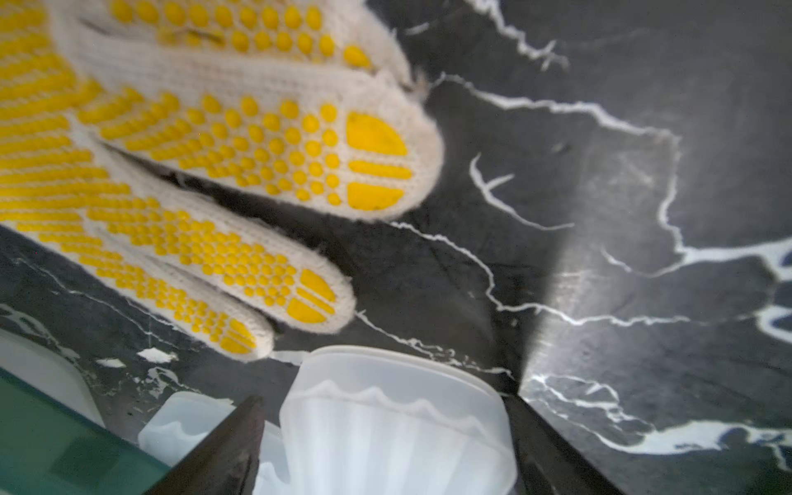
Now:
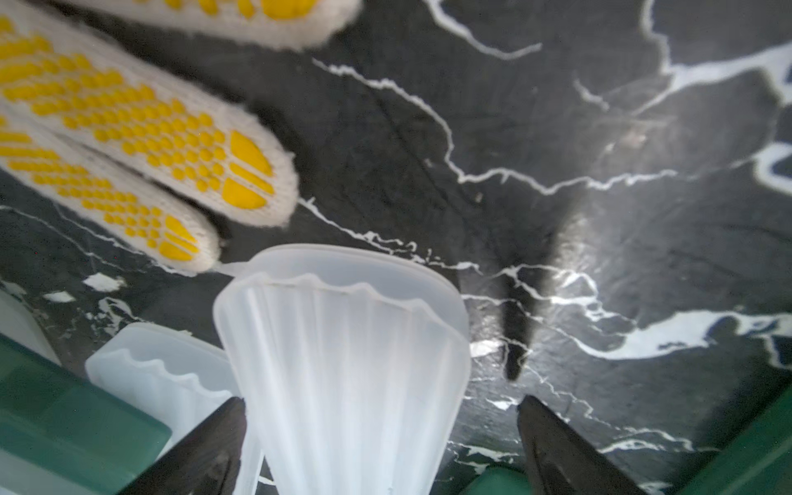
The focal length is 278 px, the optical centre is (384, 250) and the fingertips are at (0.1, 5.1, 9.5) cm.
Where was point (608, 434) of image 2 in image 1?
out of view
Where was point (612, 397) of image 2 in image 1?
[632, 483]
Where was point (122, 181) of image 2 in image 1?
[197, 291]
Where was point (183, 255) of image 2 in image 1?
[241, 349]
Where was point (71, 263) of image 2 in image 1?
[129, 338]
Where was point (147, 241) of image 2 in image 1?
[210, 336]
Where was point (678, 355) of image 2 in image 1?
[693, 454]
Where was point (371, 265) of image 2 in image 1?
[426, 376]
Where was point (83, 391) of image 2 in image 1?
[135, 460]
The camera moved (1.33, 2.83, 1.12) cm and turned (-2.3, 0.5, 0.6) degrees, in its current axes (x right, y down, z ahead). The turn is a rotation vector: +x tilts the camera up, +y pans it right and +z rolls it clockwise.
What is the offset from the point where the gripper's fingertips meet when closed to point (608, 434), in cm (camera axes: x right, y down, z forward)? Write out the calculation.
In image 1: out of view, so can't triangulate
Depth ≈ 10.7 cm
Right of the camera ≈ 8.7 cm
Down from the camera ≈ 6.7 cm
Offset = (right, down, depth) − fingertips = (8.7, 6.7, 10.7) − (0.1, 5.1, 9.5) = (8.6, 1.6, 1.2) cm
Would closing now pinch that exact spot? no
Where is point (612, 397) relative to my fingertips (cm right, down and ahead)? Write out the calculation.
In image 1: (632, 483)
Lens distortion: small, but non-square pixels can throw off triangulation
Depth ≈ 9.7 cm
Right of the camera ≈ 8.0 cm
Down from the camera ≈ 4.8 cm
Offset = (right, down, depth) − fingertips = (8.0, 4.8, 9.7) − (0.1, 5.1, 9.5) = (7.9, -0.3, 0.2) cm
Would closing now pinch that exact spot? no
